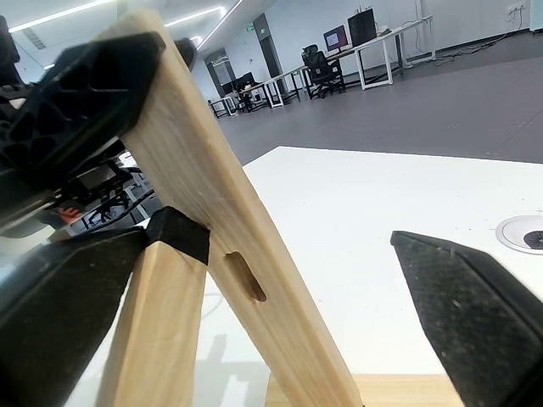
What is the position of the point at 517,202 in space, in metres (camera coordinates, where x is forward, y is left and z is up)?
(0.282, -0.274, 0.018)

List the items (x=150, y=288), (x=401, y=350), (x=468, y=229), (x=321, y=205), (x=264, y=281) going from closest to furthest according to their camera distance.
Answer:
(x=150, y=288), (x=264, y=281), (x=401, y=350), (x=468, y=229), (x=321, y=205)

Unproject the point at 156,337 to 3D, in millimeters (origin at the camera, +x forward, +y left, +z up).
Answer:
(71, 31, -33)

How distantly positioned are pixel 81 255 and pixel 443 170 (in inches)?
17.69

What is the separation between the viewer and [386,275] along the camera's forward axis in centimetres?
26.3

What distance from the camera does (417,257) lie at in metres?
0.081

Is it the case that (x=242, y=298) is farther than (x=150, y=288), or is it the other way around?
(x=242, y=298)

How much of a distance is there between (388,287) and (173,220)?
229 mm

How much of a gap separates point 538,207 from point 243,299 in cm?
33.3

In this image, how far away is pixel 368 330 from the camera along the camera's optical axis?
0.220m

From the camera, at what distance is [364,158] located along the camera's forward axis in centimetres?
52.2

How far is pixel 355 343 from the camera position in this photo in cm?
21.4

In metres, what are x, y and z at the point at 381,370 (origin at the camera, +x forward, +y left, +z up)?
(0.188, -0.081, -0.112)

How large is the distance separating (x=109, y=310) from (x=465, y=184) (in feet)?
1.343

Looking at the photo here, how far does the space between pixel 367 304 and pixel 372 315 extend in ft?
0.041

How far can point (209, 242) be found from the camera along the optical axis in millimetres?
105

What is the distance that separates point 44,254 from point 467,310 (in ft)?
0.330

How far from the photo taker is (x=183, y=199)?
0.099 m

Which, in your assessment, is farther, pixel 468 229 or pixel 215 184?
pixel 468 229

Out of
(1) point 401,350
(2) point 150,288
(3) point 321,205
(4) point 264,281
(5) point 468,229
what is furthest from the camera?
(3) point 321,205

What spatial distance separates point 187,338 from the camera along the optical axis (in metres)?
0.078

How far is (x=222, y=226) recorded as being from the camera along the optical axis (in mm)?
100

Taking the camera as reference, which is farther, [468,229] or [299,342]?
[468,229]
